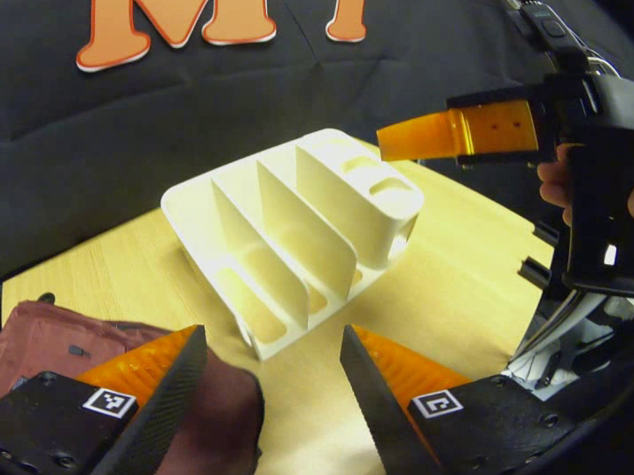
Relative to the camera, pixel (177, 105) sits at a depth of 16.6 in.
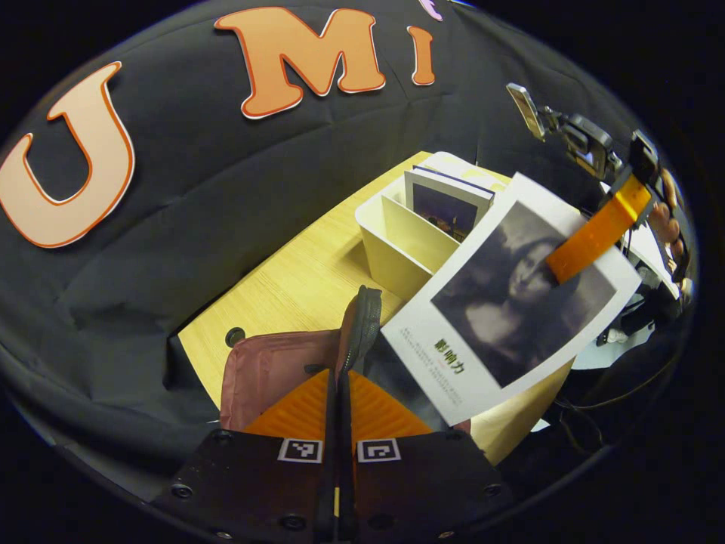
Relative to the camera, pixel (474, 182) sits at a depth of 19.5 in.
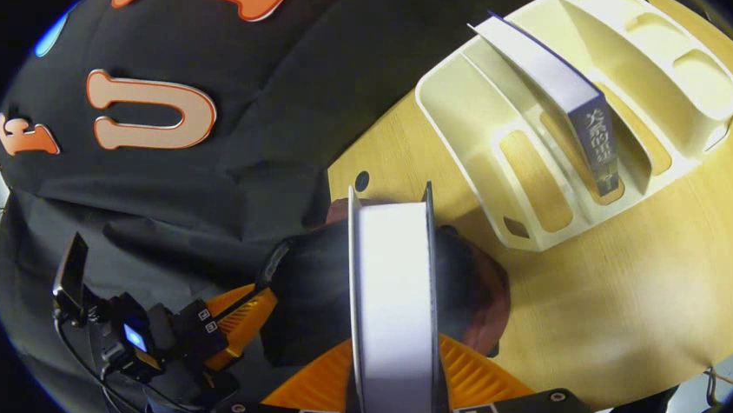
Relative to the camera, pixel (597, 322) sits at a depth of 9.2 in.
